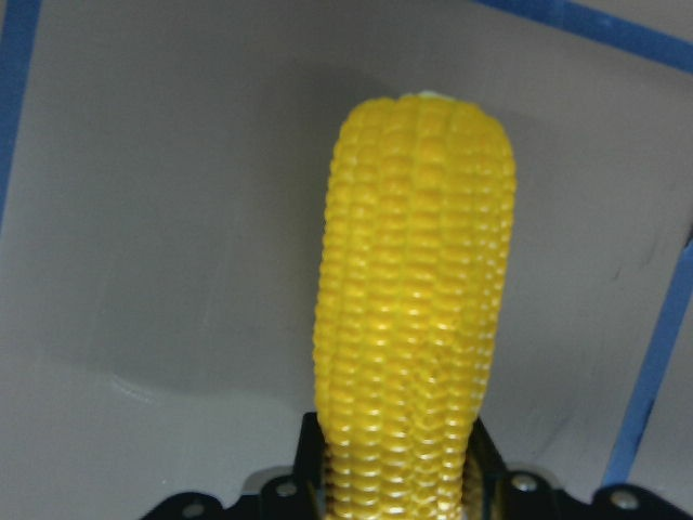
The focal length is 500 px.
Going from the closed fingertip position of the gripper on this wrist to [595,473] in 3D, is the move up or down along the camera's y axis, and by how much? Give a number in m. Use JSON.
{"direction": "down", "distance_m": 0.022}

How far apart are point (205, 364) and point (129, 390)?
27 millimetres

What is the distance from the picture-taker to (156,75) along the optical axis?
15.5 centimetres

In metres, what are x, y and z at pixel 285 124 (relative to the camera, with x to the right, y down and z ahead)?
(-0.021, -0.043, 0.161)

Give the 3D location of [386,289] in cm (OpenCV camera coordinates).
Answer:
(0.8, 0.7, 11.9)

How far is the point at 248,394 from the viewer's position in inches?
6.70

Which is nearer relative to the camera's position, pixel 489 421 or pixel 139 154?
pixel 139 154

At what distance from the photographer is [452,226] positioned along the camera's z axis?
116 mm

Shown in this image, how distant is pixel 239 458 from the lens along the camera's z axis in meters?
0.173

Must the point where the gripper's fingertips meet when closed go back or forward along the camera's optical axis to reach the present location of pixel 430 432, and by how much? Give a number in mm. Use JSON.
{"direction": "back", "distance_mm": 34}

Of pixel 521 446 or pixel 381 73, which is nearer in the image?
pixel 381 73

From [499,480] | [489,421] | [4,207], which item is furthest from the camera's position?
[489,421]

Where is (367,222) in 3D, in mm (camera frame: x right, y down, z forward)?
(4, -9, 120)

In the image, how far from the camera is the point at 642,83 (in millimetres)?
170

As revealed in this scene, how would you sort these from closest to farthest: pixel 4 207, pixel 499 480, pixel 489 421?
pixel 499 480 → pixel 4 207 → pixel 489 421

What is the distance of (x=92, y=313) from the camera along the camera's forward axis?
0.534 feet

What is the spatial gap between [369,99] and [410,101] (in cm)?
4.5

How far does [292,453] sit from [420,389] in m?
0.075

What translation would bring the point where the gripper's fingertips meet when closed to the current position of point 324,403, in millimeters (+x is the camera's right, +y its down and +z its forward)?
(-19, -20, -28)

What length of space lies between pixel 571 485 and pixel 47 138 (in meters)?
0.217

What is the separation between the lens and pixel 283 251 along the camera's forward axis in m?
0.165

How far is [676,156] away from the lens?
174 mm

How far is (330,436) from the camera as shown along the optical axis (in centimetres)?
13.1

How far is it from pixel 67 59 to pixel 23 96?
18mm

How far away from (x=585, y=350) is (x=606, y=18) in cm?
11.4

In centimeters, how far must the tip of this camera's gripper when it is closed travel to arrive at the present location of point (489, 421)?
4.3
